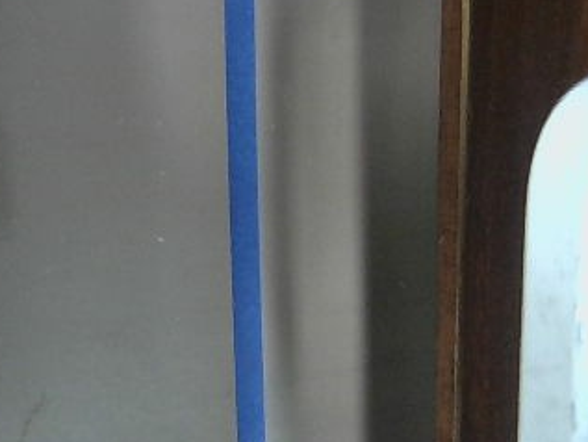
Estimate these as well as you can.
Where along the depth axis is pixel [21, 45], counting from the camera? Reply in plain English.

The estimated depth of pixel [21, 45] from the camera is 234 mm.

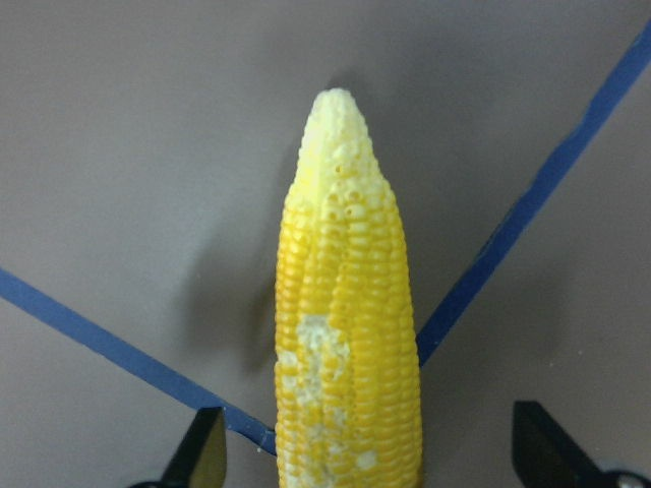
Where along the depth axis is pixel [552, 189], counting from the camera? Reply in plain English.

The estimated depth of pixel [552, 189] from the camera is 185 mm.

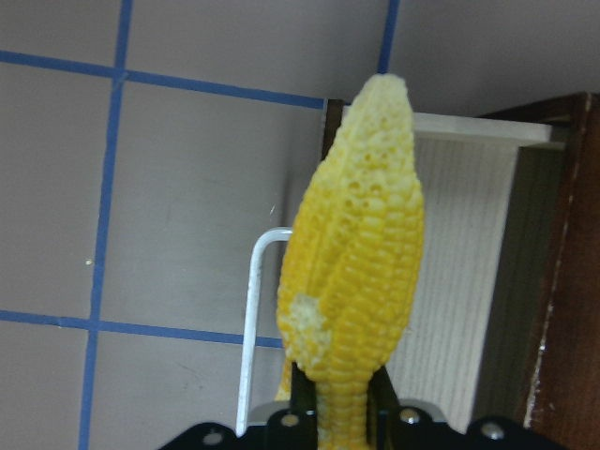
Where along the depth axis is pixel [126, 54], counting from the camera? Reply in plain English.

The estimated depth of pixel [126, 54] from the camera is 395 mm.

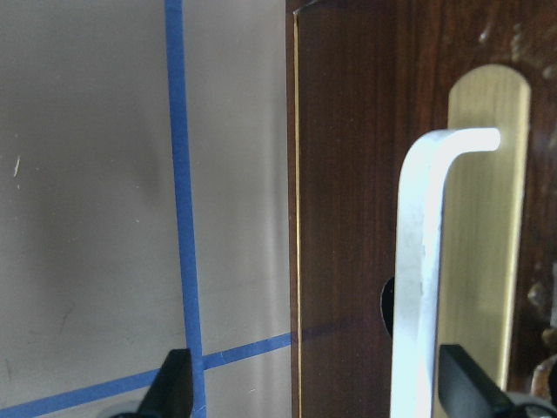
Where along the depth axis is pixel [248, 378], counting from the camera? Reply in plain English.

The estimated depth of pixel [248, 378] from the camera is 287 mm.

